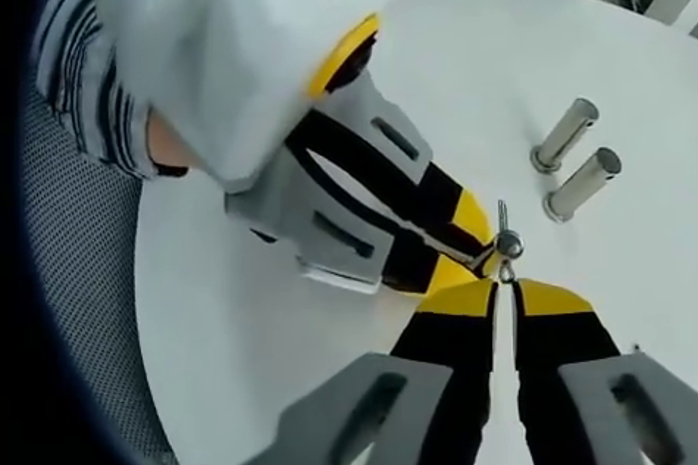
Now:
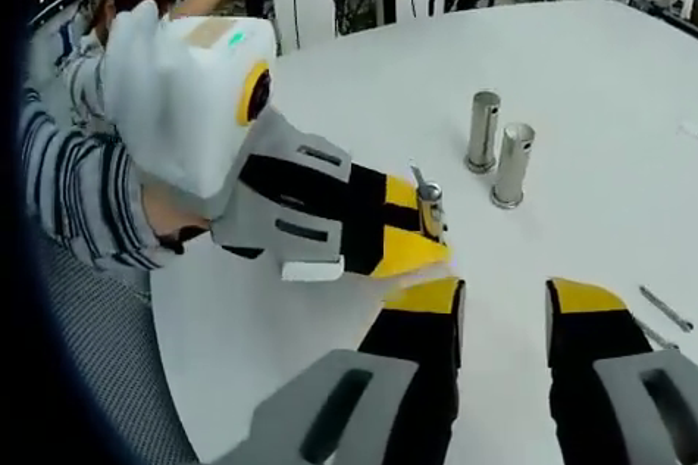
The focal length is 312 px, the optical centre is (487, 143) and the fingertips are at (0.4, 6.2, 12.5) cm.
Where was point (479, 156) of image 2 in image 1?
[550, 157]
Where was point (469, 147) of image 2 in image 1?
[543, 144]
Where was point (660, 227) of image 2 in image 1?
[673, 295]
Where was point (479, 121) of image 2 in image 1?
[568, 125]
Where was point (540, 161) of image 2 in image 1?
[608, 191]
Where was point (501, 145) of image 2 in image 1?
[583, 162]
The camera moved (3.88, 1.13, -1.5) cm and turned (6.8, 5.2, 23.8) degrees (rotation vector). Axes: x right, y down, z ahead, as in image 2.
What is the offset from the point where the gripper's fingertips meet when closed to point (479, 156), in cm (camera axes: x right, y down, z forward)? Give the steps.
Match in image 1: (550, 157)
Lens distortion: small
Without the rotation = (550, 157) rotated by (-6.8, -5.2, -23.8) degrees = (530, 172)
Disparity in x = 530 - 479 = 51 px
Pixels from centre = 530 - 487 = 43 px
Depth = (focal length × move right - pixels from centre × move ahead) / disparity = (312 × 3.88 - 43 × (-1.5)) / 51 = (1210.56 - (-64.5)) / 51 = 1275.06 / 51 = 25.0 cm
Right of the camera = (x - centre x) × depth / focal length = (479 - 487) × 25.0 / 312 = -0.6 cm
Down from the camera = (y - centre y) × depth / focal length = (156 - 143) × 25.0 / 312 = 1.0 cm
From the fingertips = (right, down, depth) - fingertips = (-0.6, 1.0, 25.0) - (0.4, 6.2, 12.5) = (-1.0, -5.2, 12.5) cm
Would closing now pinch that exact spot? no
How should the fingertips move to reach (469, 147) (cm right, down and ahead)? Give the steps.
Match in image 1: (543, 144)
Lens distortion: small
Without the rotation = (543, 144) rotated by (-6.8, -5.2, -23.8) degrees = (518, 163)
Disparity in x = 518 - 469 = 49 px
Pixels from centre = 518 - 487 = 31 px
Depth = (focal length × move right - pixels from centre × move ahead) / disparity = (312 × 3.88 - 31 × (-1.5)) / 49 = (1210.56 - (-46.5)) / 49 = 1257.06 / 49 = 25.7 cm
Right of the camera = (x - centre x) × depth / focal length = (469 - 487) × 25.7 / 312 = -1.5 cm
Down from the camera = (y - centre y) × depth / focal length = (147 - 143) × 25.7 / 312 = 0.3 cm
From the fingertips = (right, down, depth) - fingertips = (-1.5, 0.3, 25.7) - (0.4, 6.2, 12.5) = (-1.9, -5.9, 13.2) cm
Would closing now pinch that exact spot? no
